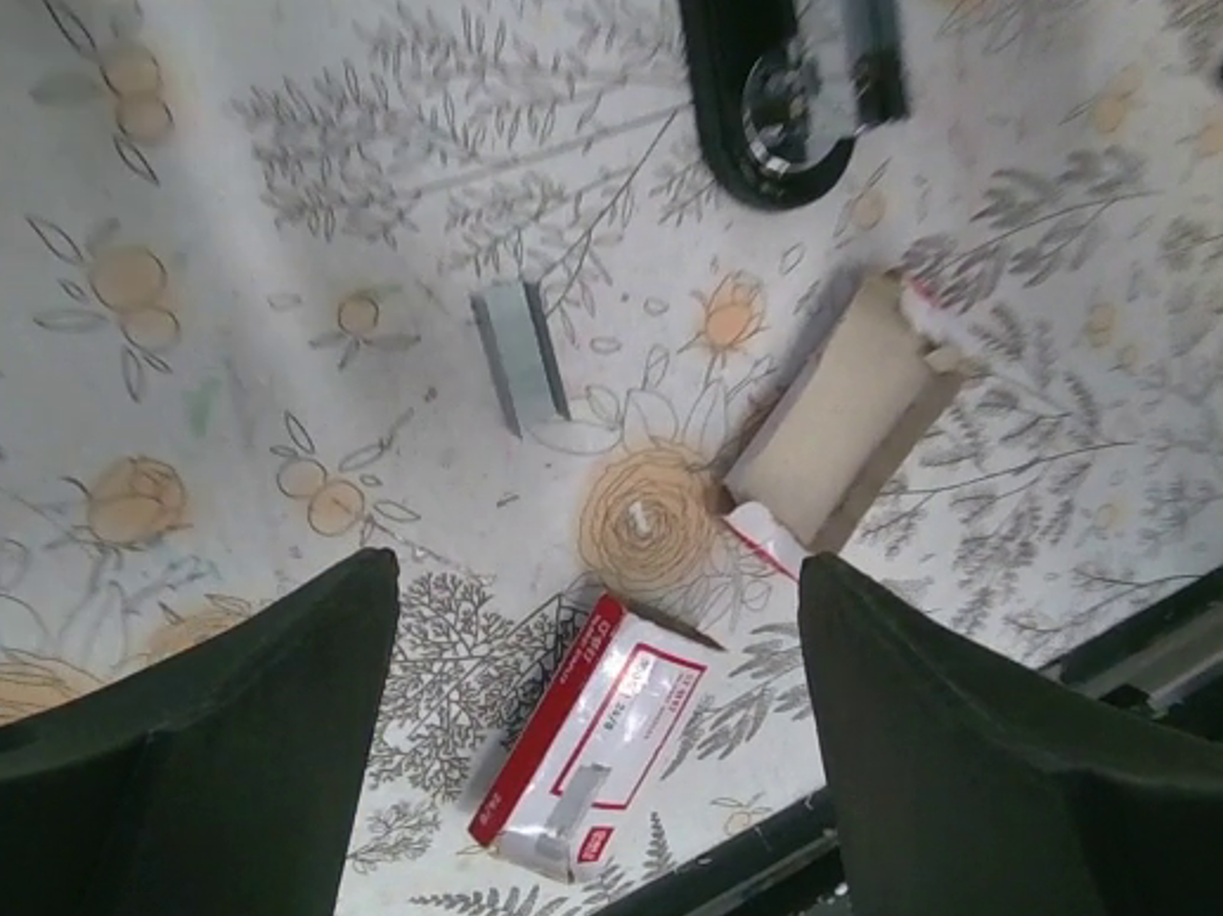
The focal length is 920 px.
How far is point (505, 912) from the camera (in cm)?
24.6
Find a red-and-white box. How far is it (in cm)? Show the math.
Location: (618, 699)
Edges: (526, 864), (657, 626)
Apparent size = √((657 − 526)² + (864 − 626)²) = 272 px
Real size ≈ 6.6 cm
Depth = focal length × real size ÷ apparent size = 920 × 6.6 ÷ 272 = 22.3 cm
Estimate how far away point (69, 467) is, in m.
0.176
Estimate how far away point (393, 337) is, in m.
0.196
